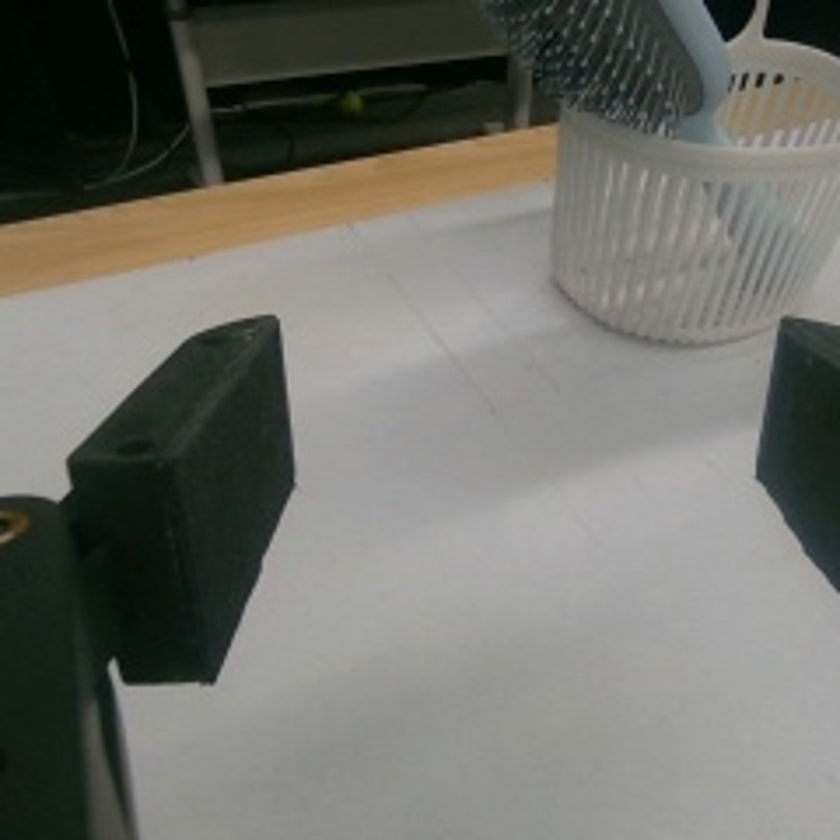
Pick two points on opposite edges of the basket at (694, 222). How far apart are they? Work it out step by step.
True size ≈ 15.0 cm
Edges: (620, 332), (769, 43)
Apparent size = √((769 - 620)² + (332 - 43)²) = 325 px
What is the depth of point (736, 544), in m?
0.262
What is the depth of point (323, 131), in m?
1.929
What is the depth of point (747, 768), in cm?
20.8
